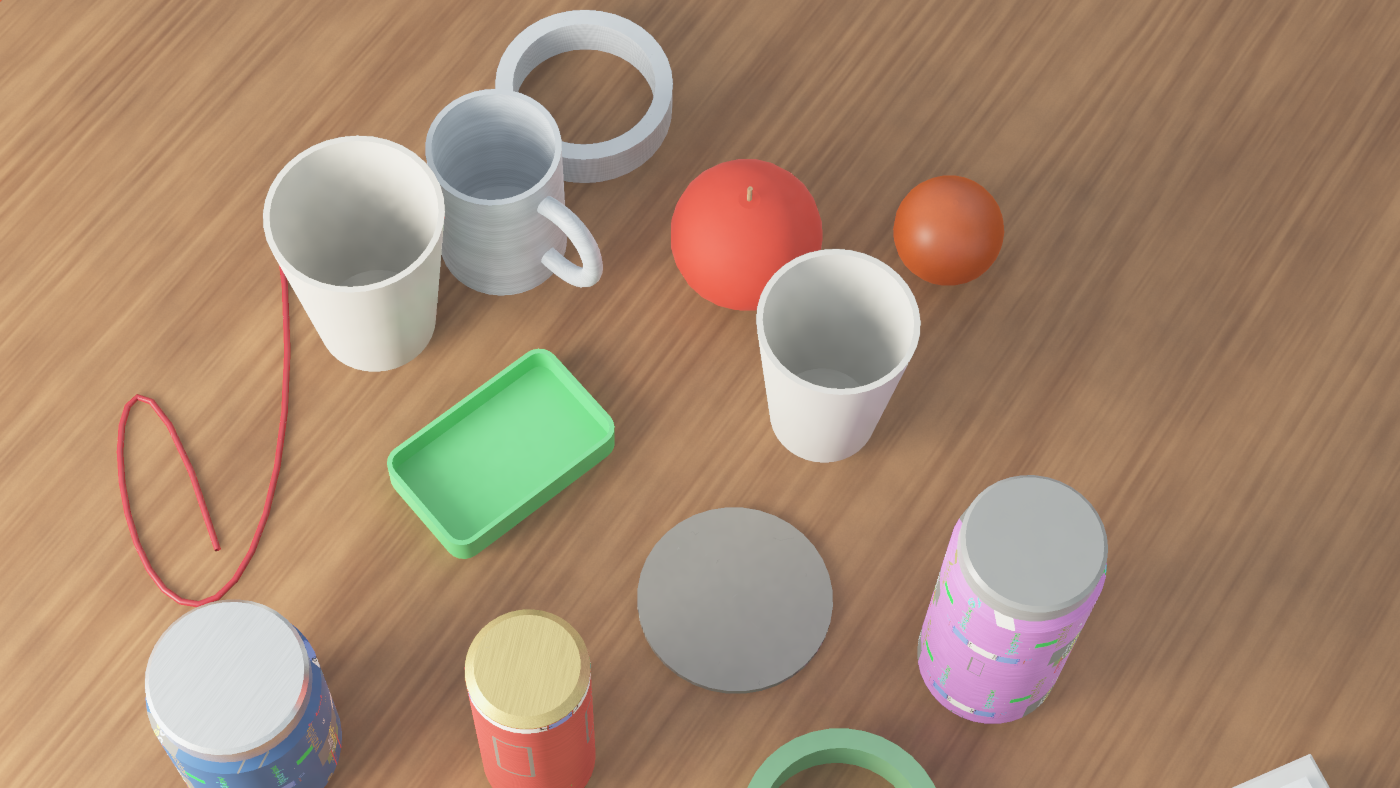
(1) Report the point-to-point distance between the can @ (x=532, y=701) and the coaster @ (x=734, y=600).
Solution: 18.4 centimetres
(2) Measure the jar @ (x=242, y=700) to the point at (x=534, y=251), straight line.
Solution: 29.2 centimetres
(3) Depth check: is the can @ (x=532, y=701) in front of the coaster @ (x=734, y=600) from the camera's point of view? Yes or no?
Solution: yes
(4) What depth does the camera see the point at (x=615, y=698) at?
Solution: 110.8 centimetres
